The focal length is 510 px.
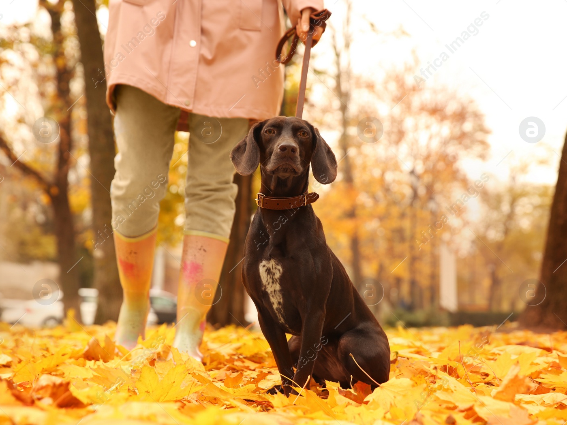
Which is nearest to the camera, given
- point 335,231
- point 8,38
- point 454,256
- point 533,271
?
point 8,38

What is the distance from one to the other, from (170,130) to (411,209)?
72.3 ft

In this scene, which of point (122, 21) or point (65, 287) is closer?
point (122, 21)

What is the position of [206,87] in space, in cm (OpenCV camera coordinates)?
(-43, -69, 280)

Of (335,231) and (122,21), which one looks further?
(335,231)

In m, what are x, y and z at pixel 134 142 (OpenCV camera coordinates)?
(-0.83, -0.39, 2.81)

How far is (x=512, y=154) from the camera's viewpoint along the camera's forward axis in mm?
26415

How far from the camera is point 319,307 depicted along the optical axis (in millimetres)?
2189

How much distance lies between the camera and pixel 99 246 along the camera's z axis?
651 cm

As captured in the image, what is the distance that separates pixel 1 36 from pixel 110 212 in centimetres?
748

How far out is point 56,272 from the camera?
35.3 m

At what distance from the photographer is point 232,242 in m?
6.54

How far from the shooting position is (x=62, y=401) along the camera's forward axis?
152 centimetres

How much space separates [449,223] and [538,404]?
2564 centimetres

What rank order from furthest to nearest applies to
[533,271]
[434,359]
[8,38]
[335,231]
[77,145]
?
[533,271], [335,231], [77,145], [8,38], [434,359]

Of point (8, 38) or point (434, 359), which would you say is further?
point (8, 38)

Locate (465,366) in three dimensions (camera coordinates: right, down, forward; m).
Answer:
(0.93, 0.78, 2.56)

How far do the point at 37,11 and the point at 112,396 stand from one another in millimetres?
12635

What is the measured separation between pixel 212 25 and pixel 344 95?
16.9 meters

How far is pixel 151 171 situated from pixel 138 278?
649 millimetres

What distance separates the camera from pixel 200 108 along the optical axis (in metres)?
2.78

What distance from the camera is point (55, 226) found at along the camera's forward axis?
13833 mm

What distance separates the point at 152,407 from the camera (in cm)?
135
